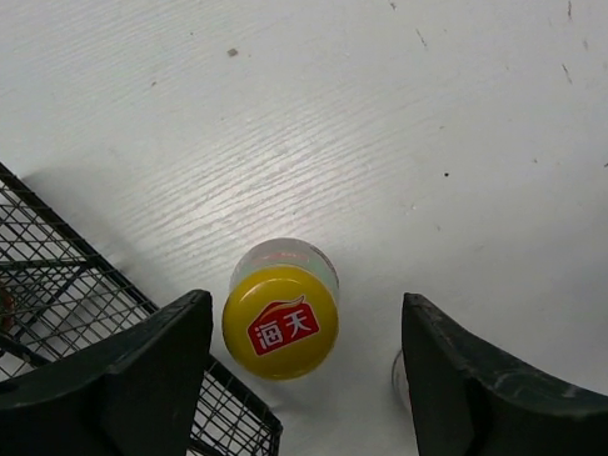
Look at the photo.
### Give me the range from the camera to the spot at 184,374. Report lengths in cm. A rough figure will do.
11 cm

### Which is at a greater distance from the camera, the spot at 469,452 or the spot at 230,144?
the spot at 230,144

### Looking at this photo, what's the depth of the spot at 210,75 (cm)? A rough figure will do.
33 cm

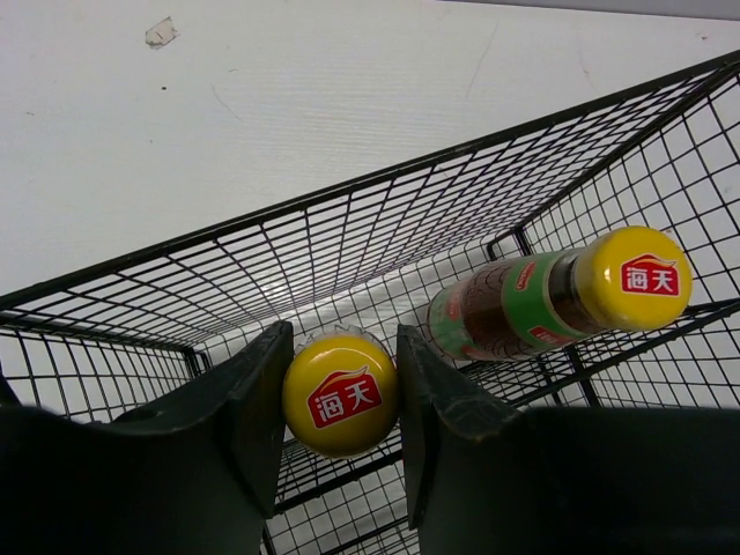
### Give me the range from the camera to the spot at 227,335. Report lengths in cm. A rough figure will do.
34 cm

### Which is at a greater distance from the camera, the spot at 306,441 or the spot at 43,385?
the spot at 43,385

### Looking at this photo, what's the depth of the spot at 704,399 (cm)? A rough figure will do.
37 cm

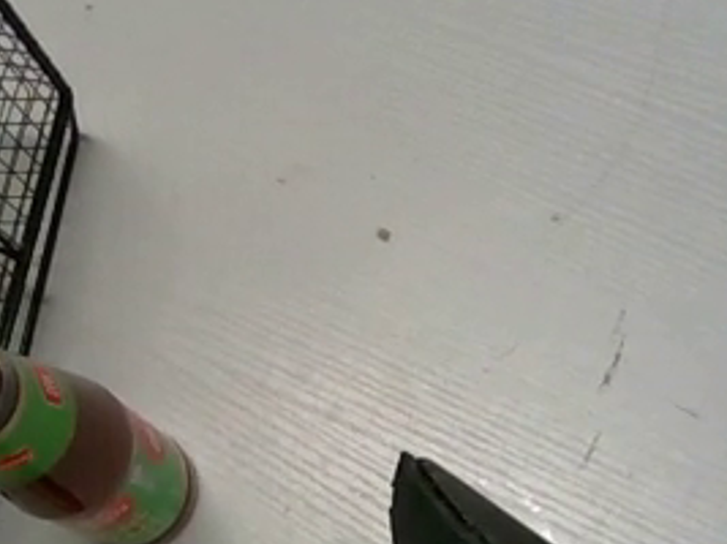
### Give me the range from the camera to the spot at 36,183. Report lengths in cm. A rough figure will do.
49 cm

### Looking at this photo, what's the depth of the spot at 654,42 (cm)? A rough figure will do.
50 cm

